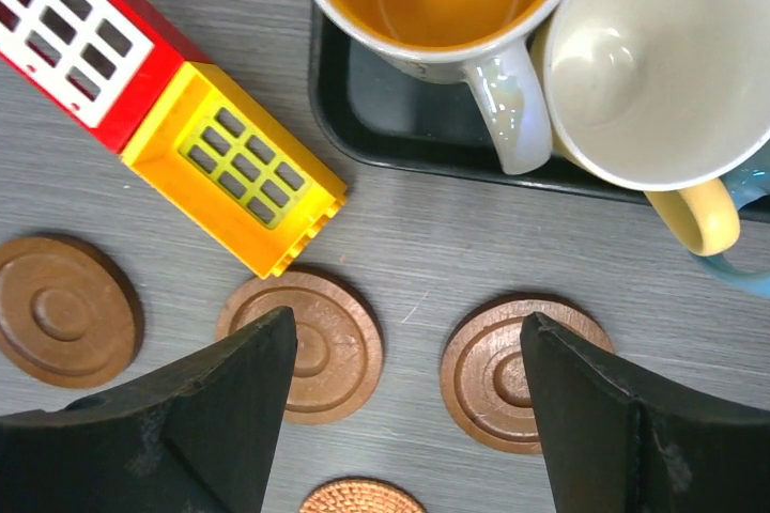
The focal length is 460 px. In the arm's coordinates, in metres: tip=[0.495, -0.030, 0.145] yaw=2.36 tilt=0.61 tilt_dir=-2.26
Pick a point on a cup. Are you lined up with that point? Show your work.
Cup: at (461, 56)
Going straight down, the gripper lands at: (425, 236)
Gap right in the picture: about 0.015 m
Gap up in the picture: about 0.080 m
Picture right, in the arm's axes = (cos(yaw), sin(yaw)) = (cos(2.36), sin(2.36)) = (-0.710, 0.704)
Picture up, in the arm's axes = (-sin(yaw), cos(yaw)) = (-0.704, -0.710)
Move = gap right * picture right + gap up * picture up = 0.015 * (-0.710, 0.704) + 0.080 * (-0.704, -0.710) = (-0.067, -0.046) m
Goal = tip + move = (0.495, -0.030) + (-0.067, -0.046) = (0.428, -0.076) m
Length of the move = sqrt((-0.067)^2 + (-0.046)^2) = 0.081 m
Lined up (within 0.02 m)? 0.081 >= 0.02, so no
